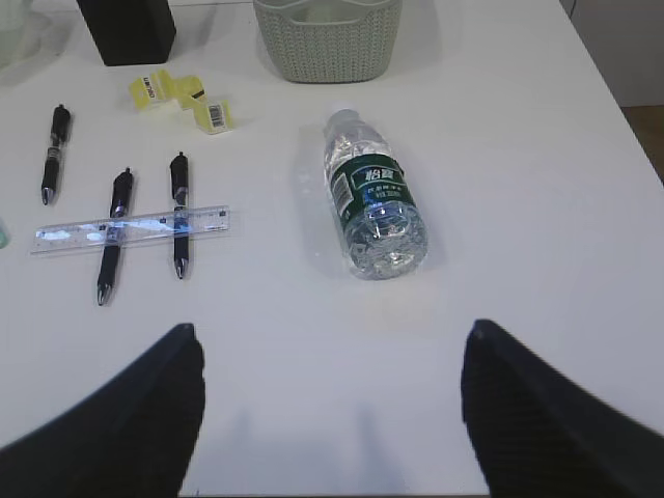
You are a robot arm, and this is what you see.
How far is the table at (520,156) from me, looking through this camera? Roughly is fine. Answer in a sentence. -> Along the camera's viewing axis, the table at (520,156) is 469 mm out.
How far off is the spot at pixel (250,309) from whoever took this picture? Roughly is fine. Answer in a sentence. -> The camera sees the spot at pixel (250,309) at a depth of 383 mm.
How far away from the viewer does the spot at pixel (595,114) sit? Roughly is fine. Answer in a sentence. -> The depth of the spot at pixel (595,114) is 497 mm.
